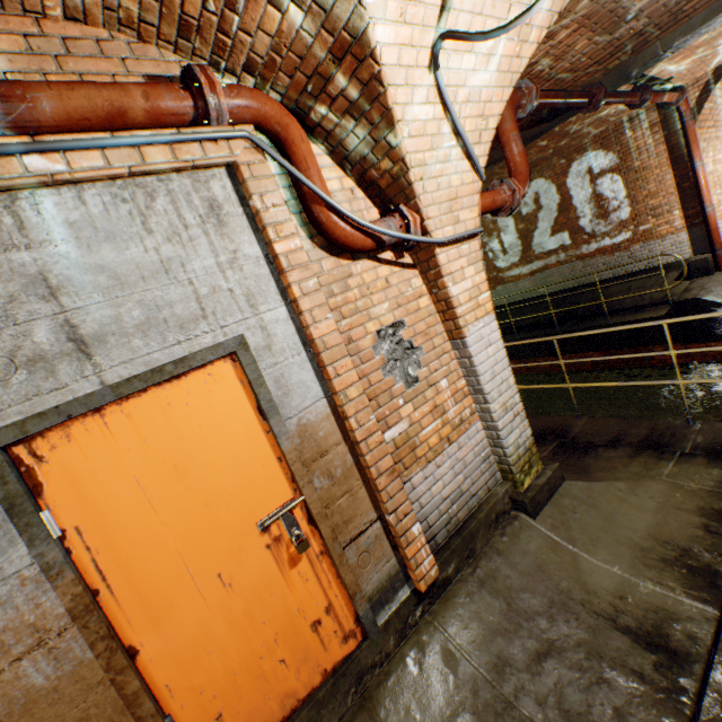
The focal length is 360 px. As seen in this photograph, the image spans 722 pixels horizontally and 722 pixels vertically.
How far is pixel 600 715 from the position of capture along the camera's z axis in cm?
206

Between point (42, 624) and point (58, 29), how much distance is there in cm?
289

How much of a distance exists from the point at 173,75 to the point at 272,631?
3373mm

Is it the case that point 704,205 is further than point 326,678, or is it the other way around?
point 704,205

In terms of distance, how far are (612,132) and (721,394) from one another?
6.80 m

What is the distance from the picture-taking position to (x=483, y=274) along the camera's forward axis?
129 inches

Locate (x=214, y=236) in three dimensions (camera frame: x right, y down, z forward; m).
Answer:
(-0.86, -0.74, 2.14)

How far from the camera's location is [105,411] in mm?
1790

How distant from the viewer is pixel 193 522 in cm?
196

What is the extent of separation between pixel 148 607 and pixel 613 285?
12370 millimetres

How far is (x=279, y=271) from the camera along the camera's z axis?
233 centimetres

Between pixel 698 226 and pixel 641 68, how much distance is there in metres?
5.62

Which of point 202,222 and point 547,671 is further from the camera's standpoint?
point 547,671

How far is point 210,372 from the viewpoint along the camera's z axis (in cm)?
208

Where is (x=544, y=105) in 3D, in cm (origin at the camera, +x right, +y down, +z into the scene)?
(225, -313, 443)

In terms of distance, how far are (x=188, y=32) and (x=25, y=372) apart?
2.04 meters

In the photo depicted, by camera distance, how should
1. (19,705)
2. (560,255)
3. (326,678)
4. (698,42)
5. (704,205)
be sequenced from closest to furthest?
(19,705) < (326,678) < (698,42) < (704,205) < (560,255)

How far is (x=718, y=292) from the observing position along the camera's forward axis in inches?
297

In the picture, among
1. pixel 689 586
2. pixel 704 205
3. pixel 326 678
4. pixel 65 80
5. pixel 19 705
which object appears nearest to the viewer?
pixel 19 705

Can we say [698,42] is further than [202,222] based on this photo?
Yes

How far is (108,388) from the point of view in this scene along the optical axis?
176cm

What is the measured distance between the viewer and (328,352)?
240 centimetres

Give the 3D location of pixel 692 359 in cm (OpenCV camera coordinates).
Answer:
(729, -4, 795)
